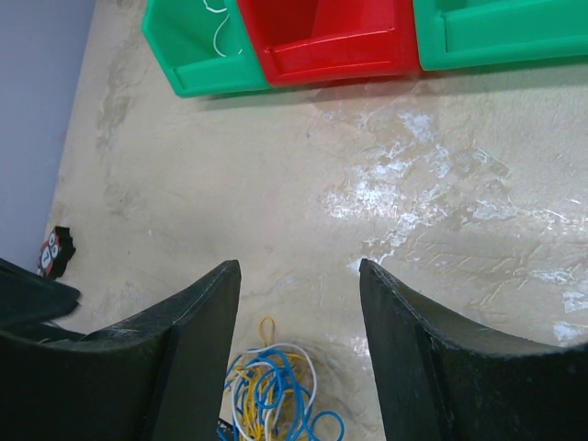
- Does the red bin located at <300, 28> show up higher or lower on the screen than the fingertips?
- In the picture, the red bin located at <300, 28> appears higher than the fingertips.
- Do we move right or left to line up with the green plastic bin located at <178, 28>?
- The answer is left.
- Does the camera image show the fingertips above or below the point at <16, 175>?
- In the camera image, the fingertips are below the point at <16, 175>.
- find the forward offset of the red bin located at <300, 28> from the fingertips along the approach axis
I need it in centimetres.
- Around 22.1 cm forward.
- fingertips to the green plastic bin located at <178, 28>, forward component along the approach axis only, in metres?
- Looks like 0.272 m.
